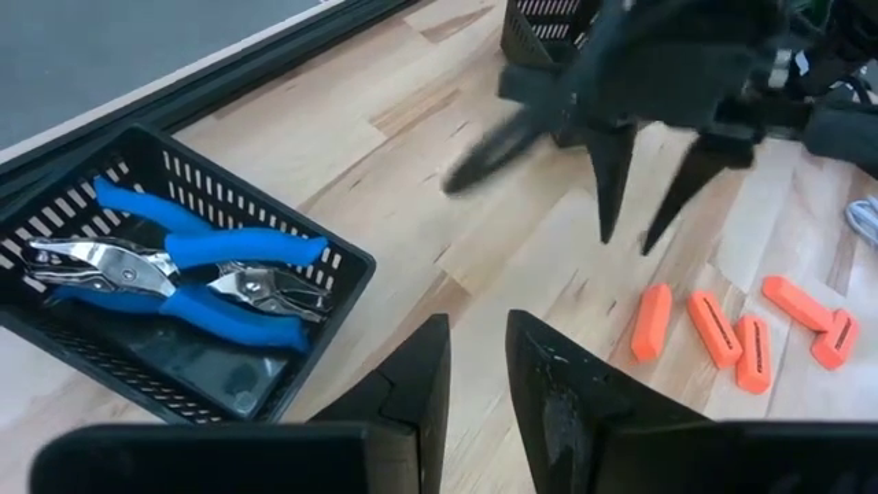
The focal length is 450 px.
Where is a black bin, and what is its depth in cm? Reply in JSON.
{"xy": [199, 379], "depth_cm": 23.7}
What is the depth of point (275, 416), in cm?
19.5
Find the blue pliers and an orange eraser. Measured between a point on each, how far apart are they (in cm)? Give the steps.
Blue pliers: at (129, 279), depth ≈ 21.2 cm
Orange eraser: at (708, 317), depth ≈ 34.1 cm
Gap across the image ≈ 35.9 cm
Depth gap = 34.1 − 21.2 = 12.9 cm
Straight-line distance = √(gap across the image² + depth gap²) = √(35.9² + 12.9²) = 38.1 cm
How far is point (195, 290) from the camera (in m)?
0.229
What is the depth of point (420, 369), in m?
0.072
